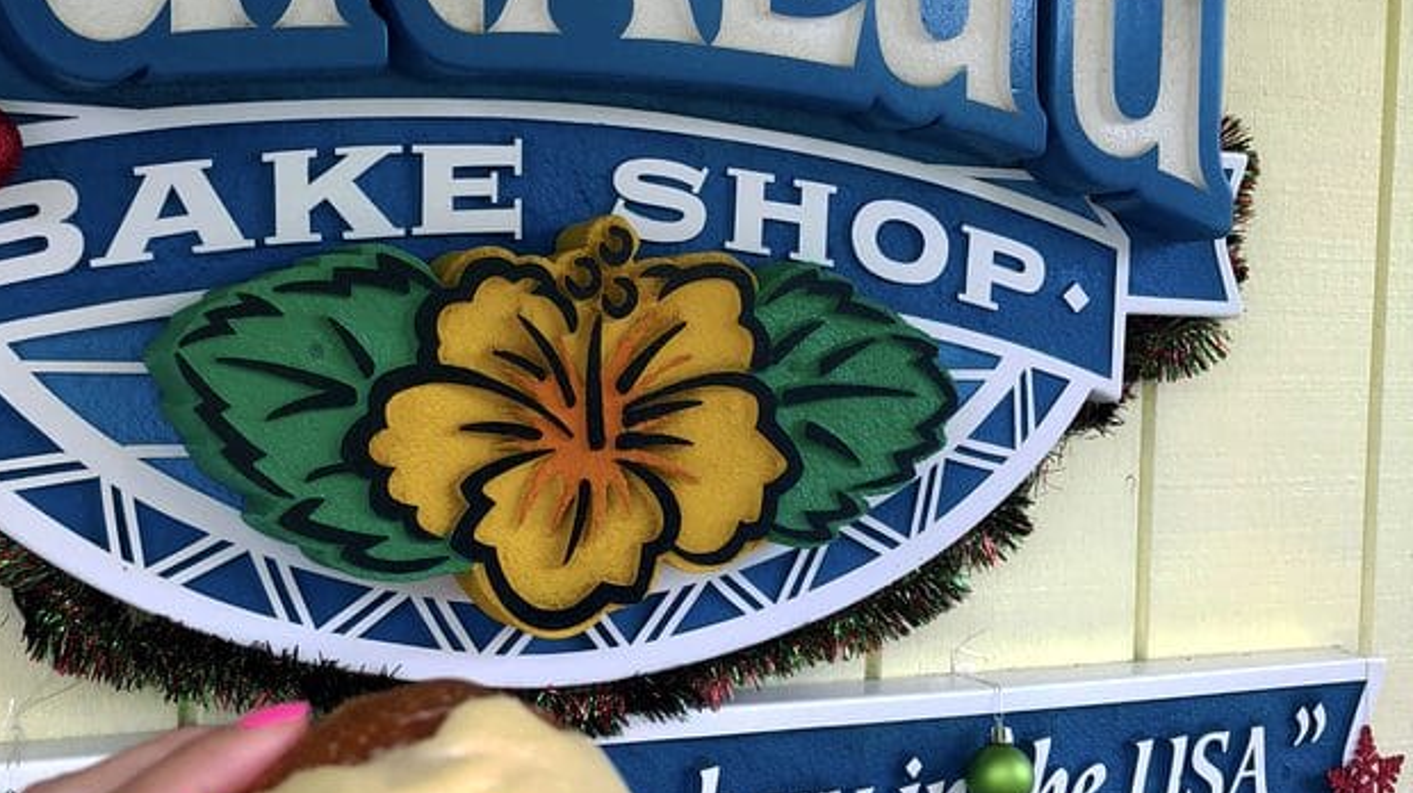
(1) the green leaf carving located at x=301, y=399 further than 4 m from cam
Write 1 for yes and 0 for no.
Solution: 0
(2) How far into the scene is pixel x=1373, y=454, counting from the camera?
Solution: The camera is 2.34 m from pixel x=1373, y=454.
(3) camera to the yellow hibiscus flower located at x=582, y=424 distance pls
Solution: Depth: 1.86 m.
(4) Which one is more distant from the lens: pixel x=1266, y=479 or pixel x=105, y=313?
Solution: Pixel x=1266, y=479, it's more distant.
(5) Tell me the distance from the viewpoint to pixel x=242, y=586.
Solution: The depth is 1.83 m.
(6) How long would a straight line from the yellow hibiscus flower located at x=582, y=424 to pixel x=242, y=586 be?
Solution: Straight line: 0.26 m.
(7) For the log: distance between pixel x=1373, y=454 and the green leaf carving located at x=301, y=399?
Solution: Roughly 1.05 m in a straight line.
